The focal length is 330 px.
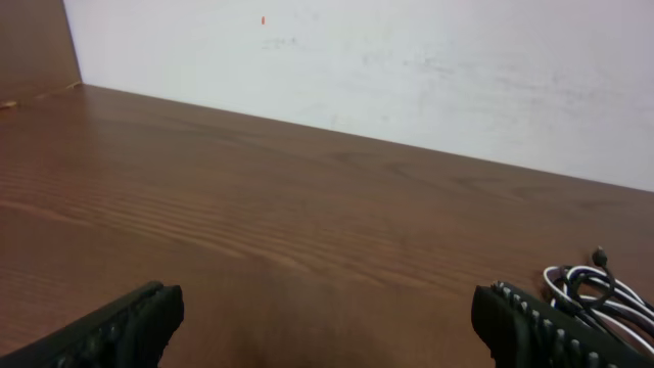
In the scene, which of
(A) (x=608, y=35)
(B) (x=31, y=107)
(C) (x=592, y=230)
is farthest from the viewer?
(B) (x=31, y=107)

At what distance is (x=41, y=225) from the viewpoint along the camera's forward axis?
0.320m

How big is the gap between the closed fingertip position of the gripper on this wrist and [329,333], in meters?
0.194

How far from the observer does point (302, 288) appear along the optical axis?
0.303 metres

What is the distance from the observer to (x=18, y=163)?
39.8cm

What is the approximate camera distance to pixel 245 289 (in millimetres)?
292

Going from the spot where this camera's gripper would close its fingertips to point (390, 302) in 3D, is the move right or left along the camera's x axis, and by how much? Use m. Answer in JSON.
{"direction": "right", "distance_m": 0.057}

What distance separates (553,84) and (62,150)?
28.86 inches

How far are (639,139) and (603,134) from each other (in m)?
0.059

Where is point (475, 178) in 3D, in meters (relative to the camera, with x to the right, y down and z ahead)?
(0.240, -0.010, 0.545)

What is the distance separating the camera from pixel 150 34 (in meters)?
0.574

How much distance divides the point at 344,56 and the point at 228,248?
37.8 centimetres

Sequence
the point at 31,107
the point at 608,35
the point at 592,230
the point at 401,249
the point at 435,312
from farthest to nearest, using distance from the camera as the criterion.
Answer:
1. the point at 31,107
2. the point at 608,35
3. the point at 592,230
4. the point at 401,249
5. the point at 435,312

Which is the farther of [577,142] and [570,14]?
[577,142]

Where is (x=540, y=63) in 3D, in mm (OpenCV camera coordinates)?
(334, -192, 523)

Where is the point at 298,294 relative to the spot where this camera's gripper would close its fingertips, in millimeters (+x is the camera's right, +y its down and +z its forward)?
(-27, 65, 201)

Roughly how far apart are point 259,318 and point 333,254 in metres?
0.105

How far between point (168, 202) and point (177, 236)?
2.41 inches

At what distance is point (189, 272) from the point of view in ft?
0.983

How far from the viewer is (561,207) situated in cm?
50.4

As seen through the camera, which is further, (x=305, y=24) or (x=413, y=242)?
(x=305, y=24)

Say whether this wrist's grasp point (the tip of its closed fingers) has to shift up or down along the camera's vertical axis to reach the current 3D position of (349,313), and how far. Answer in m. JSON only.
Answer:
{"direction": "down", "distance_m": 0.079}

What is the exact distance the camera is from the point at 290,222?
1.249ft

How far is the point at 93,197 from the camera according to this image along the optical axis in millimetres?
365

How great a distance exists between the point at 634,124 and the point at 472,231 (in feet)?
1.281

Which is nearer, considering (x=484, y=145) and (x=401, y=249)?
(x=401, y=249)

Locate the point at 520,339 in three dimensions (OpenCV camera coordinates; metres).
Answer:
(0.042, 0.034, 0.073)
